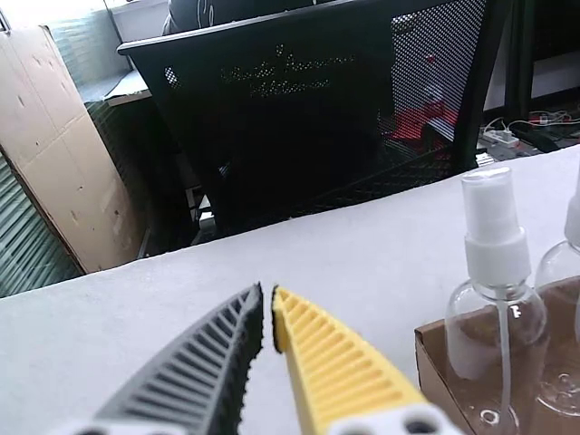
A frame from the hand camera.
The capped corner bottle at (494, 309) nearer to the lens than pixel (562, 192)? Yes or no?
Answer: Yes.
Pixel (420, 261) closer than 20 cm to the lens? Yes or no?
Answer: No.
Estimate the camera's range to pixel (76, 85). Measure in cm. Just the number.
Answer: 116.7
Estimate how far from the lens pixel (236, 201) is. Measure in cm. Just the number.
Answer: 62.1
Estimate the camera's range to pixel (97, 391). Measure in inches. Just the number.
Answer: 11.7
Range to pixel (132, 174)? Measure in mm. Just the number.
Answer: 1272
